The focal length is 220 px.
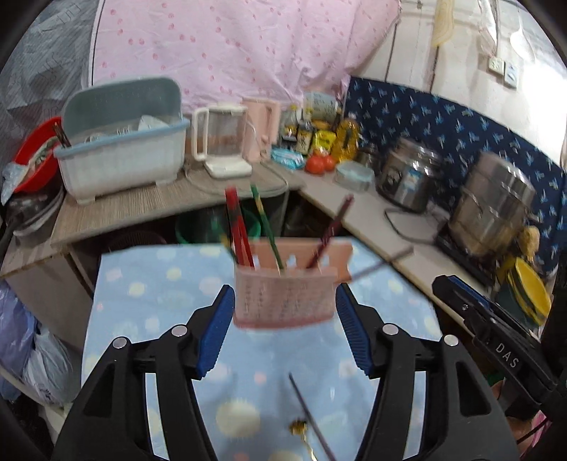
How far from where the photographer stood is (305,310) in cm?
33.4

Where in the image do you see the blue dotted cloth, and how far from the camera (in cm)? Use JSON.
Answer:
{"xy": [149, 284], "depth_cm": 36.1}

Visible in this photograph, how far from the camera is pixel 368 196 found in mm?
799

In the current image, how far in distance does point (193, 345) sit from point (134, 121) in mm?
758

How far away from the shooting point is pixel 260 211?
29.4 cm

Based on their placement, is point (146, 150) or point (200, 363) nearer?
point (200, 363)

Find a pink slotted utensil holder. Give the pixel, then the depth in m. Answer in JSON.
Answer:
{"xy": [285, 294], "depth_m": 0.297}

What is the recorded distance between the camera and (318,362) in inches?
12.01

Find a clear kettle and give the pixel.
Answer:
(220, 142)

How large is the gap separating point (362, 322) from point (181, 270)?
16.21 inches

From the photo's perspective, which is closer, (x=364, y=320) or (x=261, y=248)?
(x=364, y=320)

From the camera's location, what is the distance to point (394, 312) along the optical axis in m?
0.408

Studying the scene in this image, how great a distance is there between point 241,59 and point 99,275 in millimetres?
868

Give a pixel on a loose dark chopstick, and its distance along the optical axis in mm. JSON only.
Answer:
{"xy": [308, 415], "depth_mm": 227}

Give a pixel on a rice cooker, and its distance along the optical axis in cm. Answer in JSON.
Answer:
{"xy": [411, 177], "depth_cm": 68.6}

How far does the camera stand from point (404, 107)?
84.0 cm

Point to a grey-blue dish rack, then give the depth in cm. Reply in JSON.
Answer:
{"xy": [124, 153], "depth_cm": 40.9}

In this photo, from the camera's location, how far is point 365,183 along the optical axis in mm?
782

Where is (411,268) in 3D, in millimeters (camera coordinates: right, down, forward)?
(331, 98, 494)

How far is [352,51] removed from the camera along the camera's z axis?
0.841m

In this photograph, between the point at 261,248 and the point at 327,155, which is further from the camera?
the point at 327,155

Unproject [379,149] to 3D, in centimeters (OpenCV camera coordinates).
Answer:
(53.0, -45.1, 108.1)

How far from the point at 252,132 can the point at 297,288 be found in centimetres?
62.0
